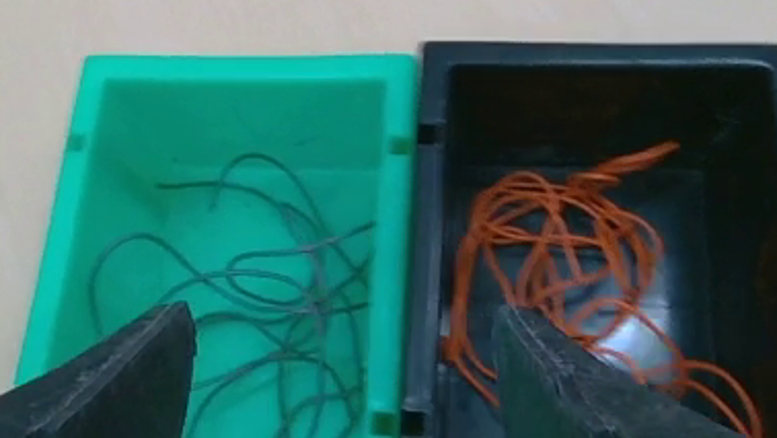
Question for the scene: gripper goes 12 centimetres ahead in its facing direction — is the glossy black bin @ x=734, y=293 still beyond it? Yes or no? no
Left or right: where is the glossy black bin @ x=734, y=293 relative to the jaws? right
